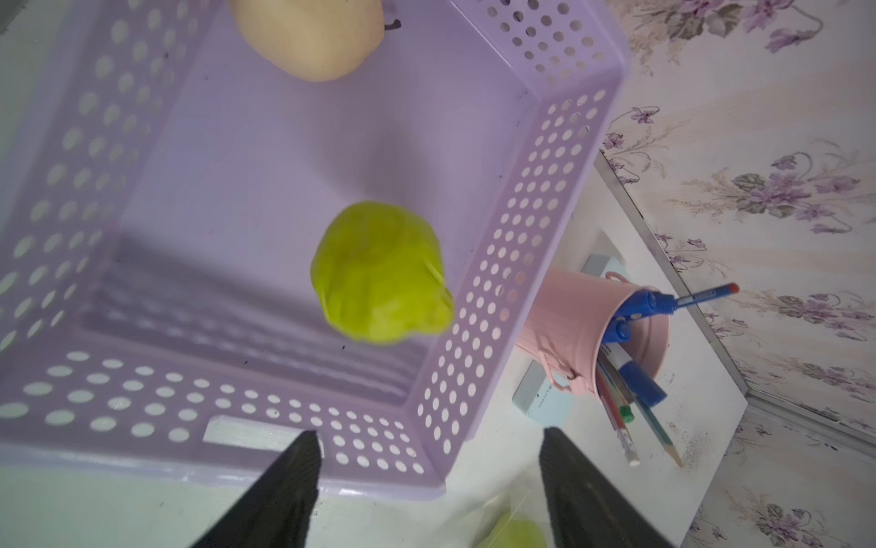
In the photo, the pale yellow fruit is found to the left of the gripper.
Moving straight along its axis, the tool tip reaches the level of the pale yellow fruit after 13.4 cm.
